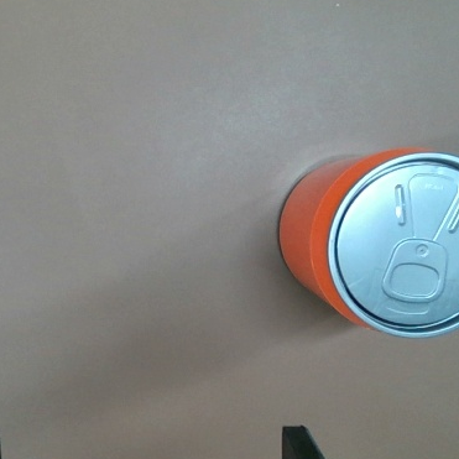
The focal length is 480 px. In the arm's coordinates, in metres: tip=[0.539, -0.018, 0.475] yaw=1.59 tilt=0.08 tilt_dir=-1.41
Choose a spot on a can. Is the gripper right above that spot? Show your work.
Can: at (400, 236)
Where the gripper would land: (189, 260)
Error right in the image ~ 0.193 m
Error up in the image ~ 0.045 m
Image right, in the arm's axes = (cos(yaw), sin(yaw)) = (cos(1.59), sin(1.59)) = (-0.019, 1.000)
Image up, in the arm's axes = (-sin(yaw), cos(yaw)) = (-1.000, -0.019)
Move = error right * image right + error up * image up = 0.193 * (-0.019, 1.000) + 0.045 * (-1.000, -0.019) = (-0.049, 0.192) m
Goal = tip + move = (0.539, -0.018) + (-0.049, 0.192) = (0.490, 0.174) m
Distance to move = sqrt((-0.049)**2 + 0.192**2) = 0.198 m
Lined up (within 0.02 m)? 0.198 >= 0.02, so no
